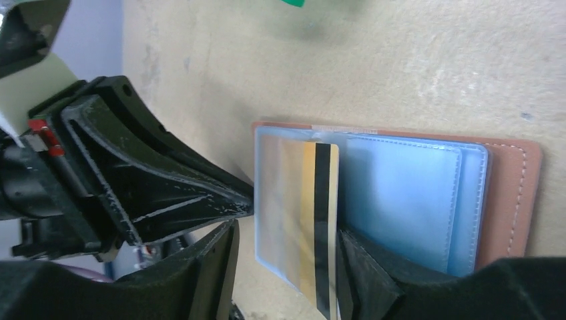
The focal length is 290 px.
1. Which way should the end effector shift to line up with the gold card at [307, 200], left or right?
Measured against the claw, the gold card at [307, 200] lies right.
